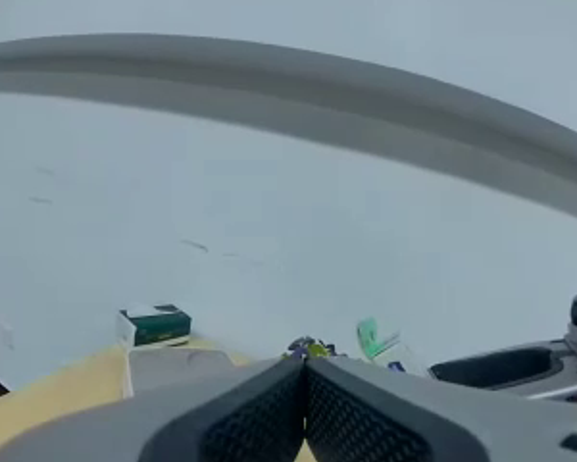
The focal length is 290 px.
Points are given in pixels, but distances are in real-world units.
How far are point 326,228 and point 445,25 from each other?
54.3cm

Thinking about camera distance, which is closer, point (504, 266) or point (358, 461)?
point (358, 461)

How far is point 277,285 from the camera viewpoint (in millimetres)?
732

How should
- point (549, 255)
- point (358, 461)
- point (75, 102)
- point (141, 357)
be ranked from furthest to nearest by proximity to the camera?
point (75, 102)
point (549, 255)
point (141, 357)
point (358, 461)

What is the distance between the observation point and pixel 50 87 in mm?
815

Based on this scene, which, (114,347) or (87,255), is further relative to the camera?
(87,255)

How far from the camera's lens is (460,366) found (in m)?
0.20

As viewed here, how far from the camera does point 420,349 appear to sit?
690 mm

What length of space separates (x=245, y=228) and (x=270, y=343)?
1.019 feet

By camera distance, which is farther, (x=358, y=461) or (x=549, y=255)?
(x=549, y=255)

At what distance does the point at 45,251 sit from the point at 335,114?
1031 millimetres

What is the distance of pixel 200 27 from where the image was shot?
1.876 ft

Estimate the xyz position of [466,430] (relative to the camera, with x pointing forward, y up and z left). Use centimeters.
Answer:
(5.2, -4.5, -4.0)

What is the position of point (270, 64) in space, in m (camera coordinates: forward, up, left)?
(0.651, 0.409, 0.047)

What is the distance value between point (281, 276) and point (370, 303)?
0.764 feet

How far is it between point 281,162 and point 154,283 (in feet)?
1.60

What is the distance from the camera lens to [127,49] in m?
0.69

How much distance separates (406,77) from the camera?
1.792 ft

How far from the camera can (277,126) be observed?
717mm

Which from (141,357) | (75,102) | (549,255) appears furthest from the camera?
(75,102)

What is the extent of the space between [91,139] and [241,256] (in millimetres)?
614

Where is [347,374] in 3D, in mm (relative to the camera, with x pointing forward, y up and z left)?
(89, -47, -19)

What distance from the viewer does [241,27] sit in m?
0.56
